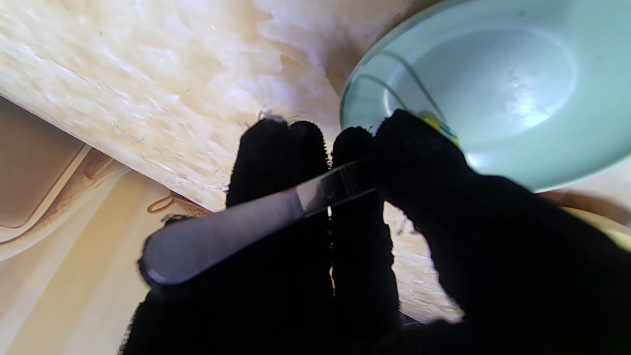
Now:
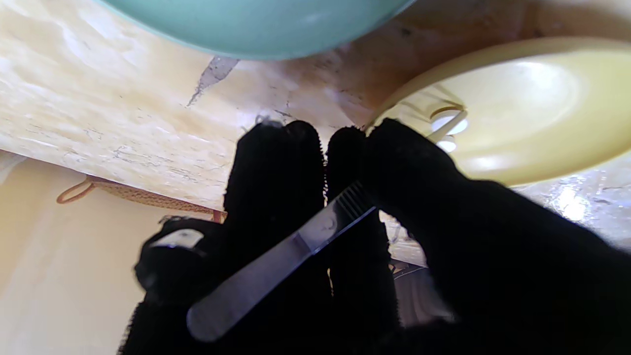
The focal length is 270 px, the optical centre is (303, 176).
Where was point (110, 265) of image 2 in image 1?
hidden
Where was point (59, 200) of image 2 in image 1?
[149, 210]
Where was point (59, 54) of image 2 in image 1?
hidden
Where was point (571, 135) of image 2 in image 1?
hidden
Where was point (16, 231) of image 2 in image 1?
[115, 233]
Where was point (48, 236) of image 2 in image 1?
[137, 241]
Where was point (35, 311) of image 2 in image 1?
[118, 305]
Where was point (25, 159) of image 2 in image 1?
[130, 171]
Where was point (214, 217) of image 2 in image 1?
hidden
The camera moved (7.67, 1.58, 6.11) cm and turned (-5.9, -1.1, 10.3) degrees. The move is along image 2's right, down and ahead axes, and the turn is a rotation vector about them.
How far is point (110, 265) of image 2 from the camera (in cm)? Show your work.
Match in image 1: hidden, so can't triangulate
Depth by eye ≈ 28.7 cm
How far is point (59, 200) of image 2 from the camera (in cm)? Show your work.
Match in image 1: (149, 210)
Lens distortion: small
Corrected for the turn = (149, 210) rotated by (5.9, 1.1, -10.3) degrees = (164, 208)
Parallax in x = 164 − 59 = 105 px
Pixels from centre = 164 − 303 = -139 px
Depth = (focal length × move right − pixels from centre × move ahead) ÷ parallax = (270 × 7.67 − (-139) × 6.11) ÷ 105 = (2070.9 − (-849.29)) ÷ 105 = 2920.19 ÷ 105 = 27.8 cm
